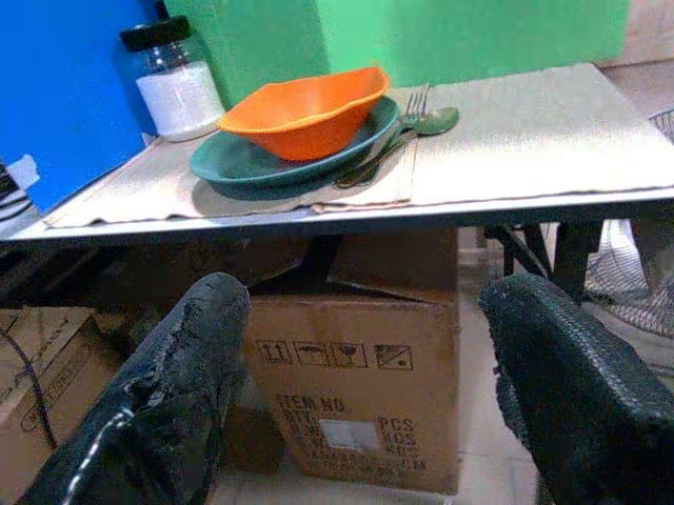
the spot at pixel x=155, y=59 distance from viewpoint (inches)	23
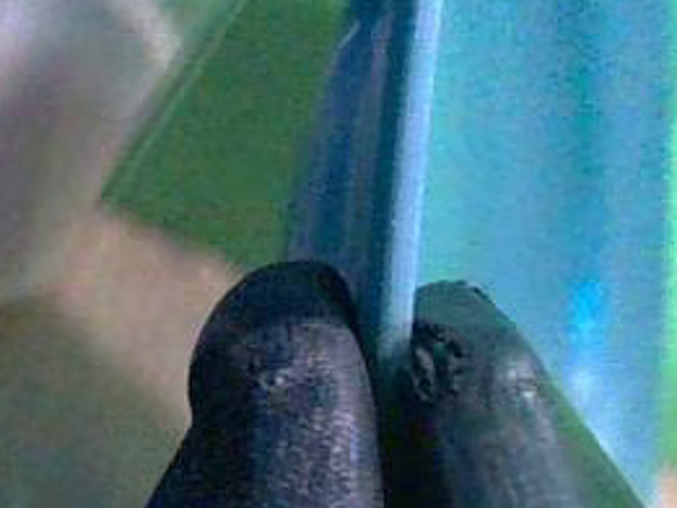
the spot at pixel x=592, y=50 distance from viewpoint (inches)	9
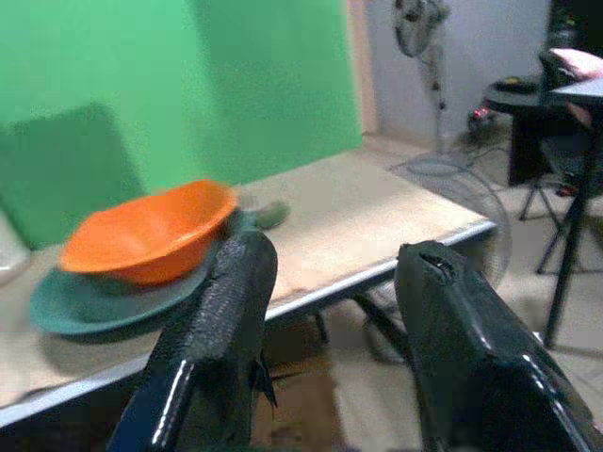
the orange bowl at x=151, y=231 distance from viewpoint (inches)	19
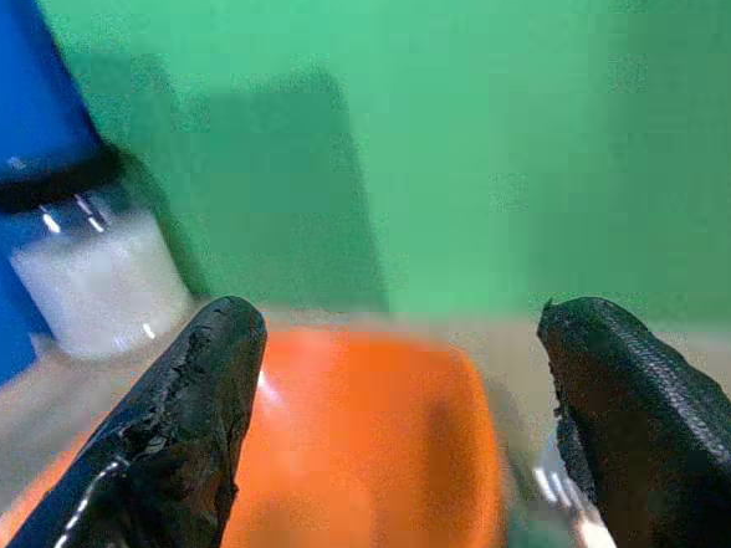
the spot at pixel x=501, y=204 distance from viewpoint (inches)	12
